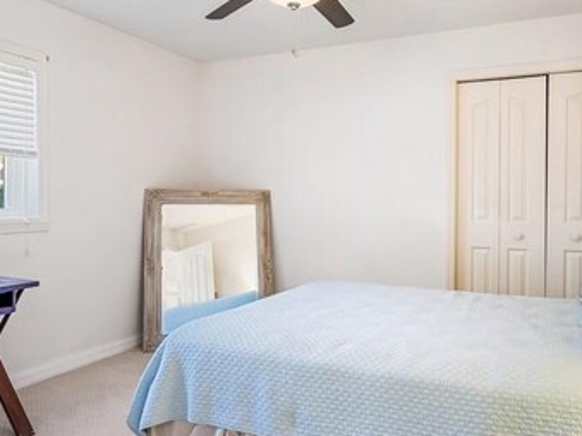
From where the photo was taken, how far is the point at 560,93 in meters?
3.31

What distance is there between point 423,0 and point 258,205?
6.82 feet

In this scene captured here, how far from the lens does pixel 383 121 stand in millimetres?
3886

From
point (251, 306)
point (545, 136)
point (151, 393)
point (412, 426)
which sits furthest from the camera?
point (545, 136)

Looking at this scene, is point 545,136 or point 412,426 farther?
point 545,136

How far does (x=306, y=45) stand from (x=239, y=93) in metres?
0.80

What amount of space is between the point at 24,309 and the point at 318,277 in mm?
2125

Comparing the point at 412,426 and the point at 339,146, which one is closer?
the point at 412,426

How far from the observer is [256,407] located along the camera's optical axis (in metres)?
1.87

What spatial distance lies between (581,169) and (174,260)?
3.09 m

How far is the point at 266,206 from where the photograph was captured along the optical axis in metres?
4.33

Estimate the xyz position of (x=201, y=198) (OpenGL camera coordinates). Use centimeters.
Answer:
(-73, 17, -418)

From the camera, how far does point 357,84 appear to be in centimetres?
397

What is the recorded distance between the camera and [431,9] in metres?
3.20

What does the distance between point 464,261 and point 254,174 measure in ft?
6.35

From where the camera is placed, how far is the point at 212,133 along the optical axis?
4643mm

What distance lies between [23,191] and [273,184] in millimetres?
1909

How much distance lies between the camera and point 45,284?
11.0 ft

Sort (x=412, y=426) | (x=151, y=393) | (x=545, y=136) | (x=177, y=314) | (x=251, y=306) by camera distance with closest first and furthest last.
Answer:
(x=412, y=426) → (x=151, y=393) → (x=251, y=306) → (x=545, y=136) → (x=177, y=314)

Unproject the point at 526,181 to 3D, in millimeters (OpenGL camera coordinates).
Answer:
(1672, 265, -3438)

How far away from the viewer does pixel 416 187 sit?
377 centimetres

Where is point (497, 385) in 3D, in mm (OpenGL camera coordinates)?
(641, -516, -1533)

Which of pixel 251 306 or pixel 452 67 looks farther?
pixel 452 67
